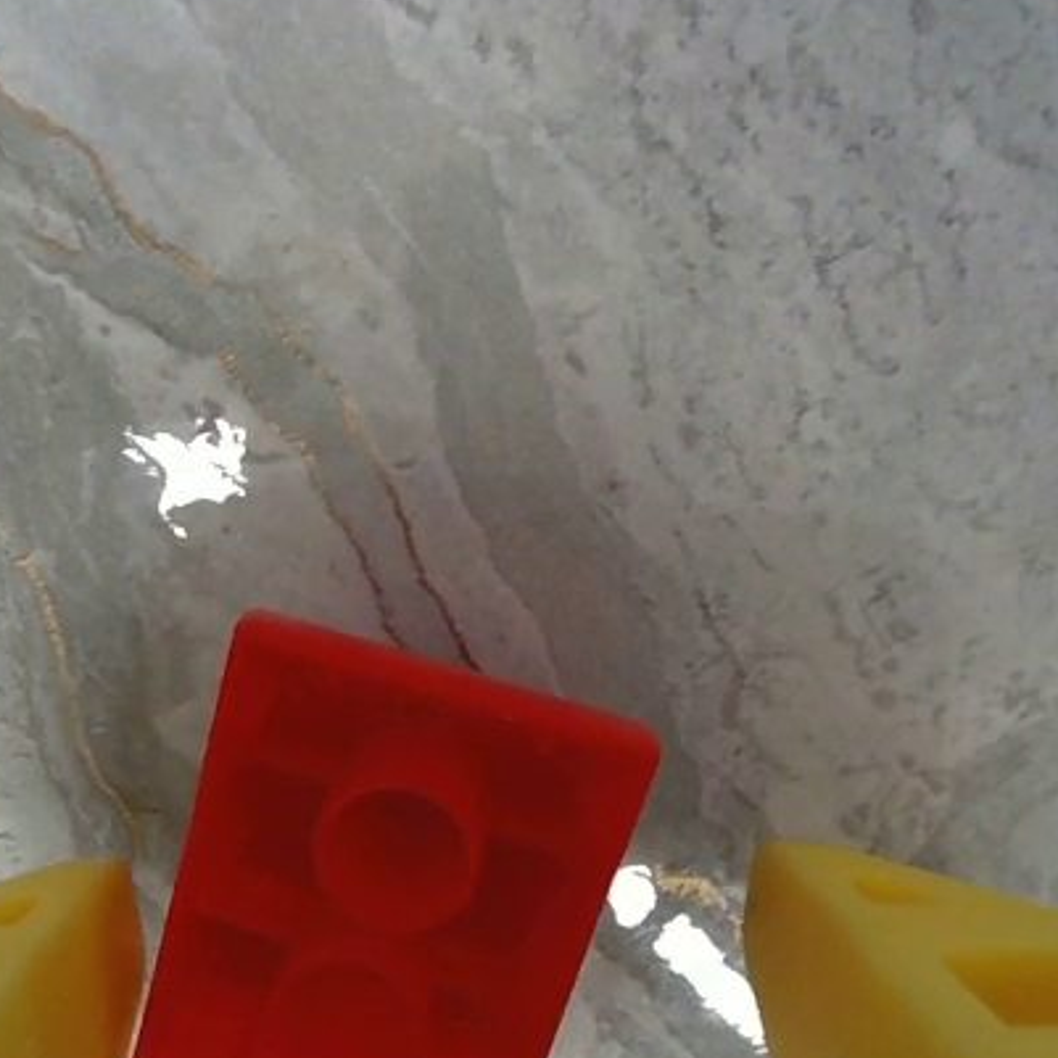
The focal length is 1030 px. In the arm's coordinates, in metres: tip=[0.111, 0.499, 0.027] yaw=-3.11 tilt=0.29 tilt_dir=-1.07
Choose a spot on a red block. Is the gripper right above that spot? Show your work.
Red block: pixel (412, 824)
Where the gripper would land: (442, 897)
Gap right in the image ≈ -0.001 m
Gap up in the image ≈ 0.014 m
Image right, in the arm's axes = (cos(yaw), sin(yaw)) = (cos(-3.11), sin(-3.11)) = (-1.000, -0.032)
Image up, in the arm's axes = (-sin(yaw), cos(yaw)) = (0.032, -1.000)
Move = gap right * image right + gap up * image up = -0.001 * (-1.000, -0.032) + 0.014 * (0.032, -1.000) = (0.001, -0.014) m
Target = tip + move = (0.111, 0.499) + (0.001, -0.014) = (0.112, 0.485) m
Distance to move = sqrt(0.001^2 + (-0.014)^2) = 0.014 m
Lined up (within 0.02 m)? 0.014 < 0.02, so yes
